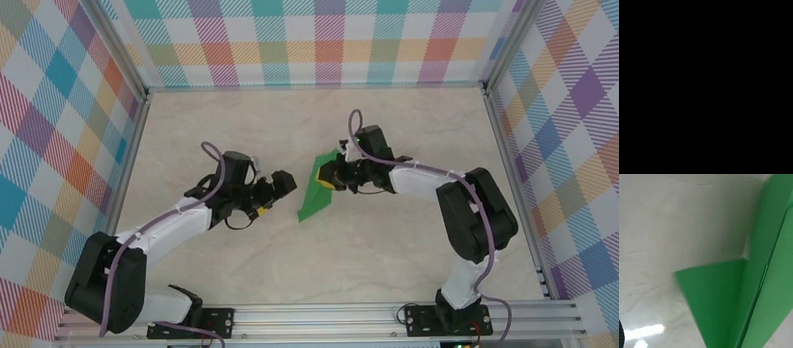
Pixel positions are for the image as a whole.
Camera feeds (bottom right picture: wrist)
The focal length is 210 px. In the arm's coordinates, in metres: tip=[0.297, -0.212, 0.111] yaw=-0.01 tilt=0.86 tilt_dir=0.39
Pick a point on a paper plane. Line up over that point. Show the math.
Paper plane: pixel (784, 282)
Where the gripper would land: (632, 284)
Error right in the image ~ 0.073 m
Error up in the image ~ 0.003 m
Image right, in the arm's axes = (cos(yaw), sin(yaw)) = (cos(-0.01), sin(-0.01)) = (1.000, -0.010)
Image up, in the arm's axes = (-sin(yaw), cos(yaw)) = (0.010, 1.000)
Move = error right * image right + error up * image up = 0.073 * (1.000, -0.010) + 0.003 * (0.010, 1.000) = (0.073, 0.002) m
Target = tip + move = (0.297, -0.212) + (0.073, 0.002) = (0.370, -0.210) m
Distance to move = sqrt(0.073**2 + 0.002**2) = 0.073 m
Lined up before moving (within 0.02 m)? 0.073 >= 0.02, so no
